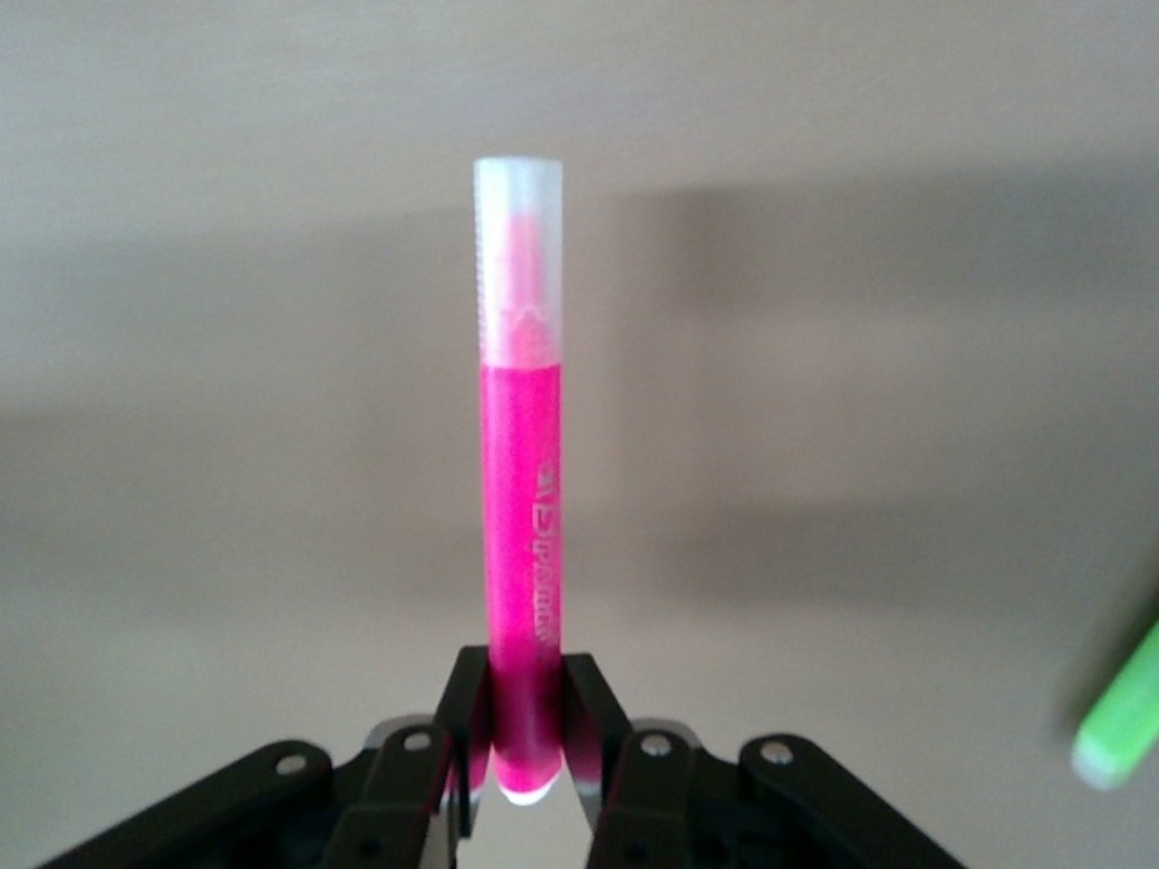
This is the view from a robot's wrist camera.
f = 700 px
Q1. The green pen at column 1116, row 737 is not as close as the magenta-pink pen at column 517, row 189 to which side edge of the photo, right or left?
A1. left

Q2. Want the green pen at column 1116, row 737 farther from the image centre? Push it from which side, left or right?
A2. left

